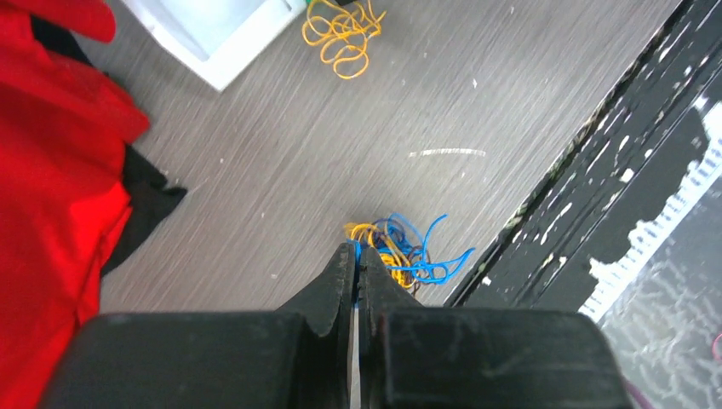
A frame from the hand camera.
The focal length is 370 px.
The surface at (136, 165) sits 39.6 cm from the camera.
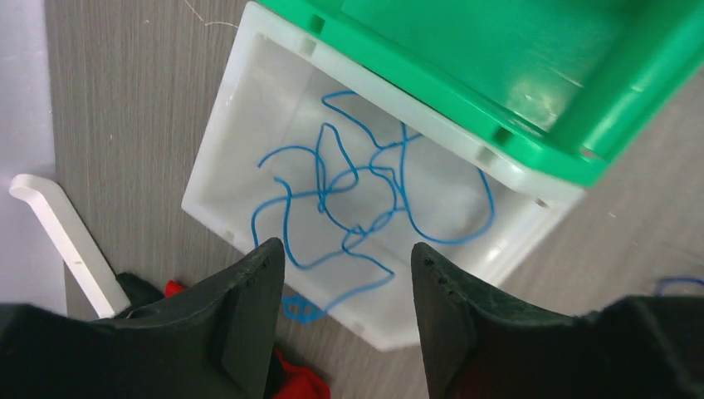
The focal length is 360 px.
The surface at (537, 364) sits 5.3 cm from the camera.
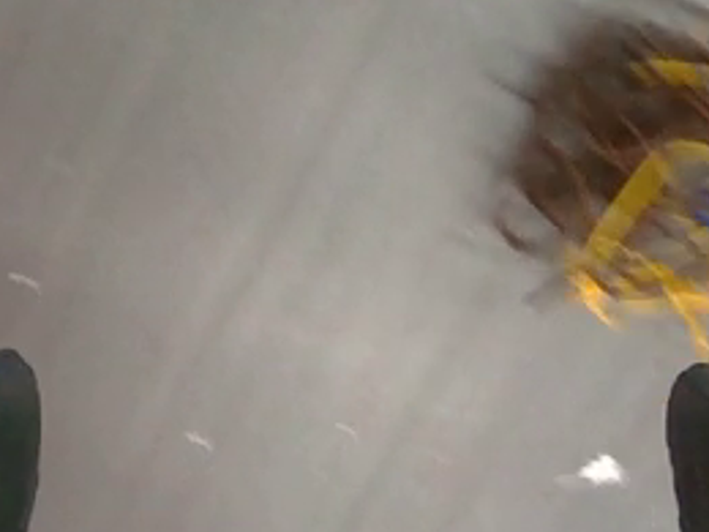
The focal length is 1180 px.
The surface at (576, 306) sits 35.8 cm from the camera.
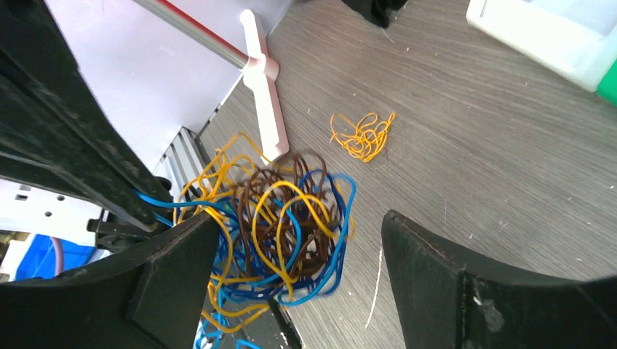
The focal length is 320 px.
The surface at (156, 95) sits 60.8 cm from the camera.
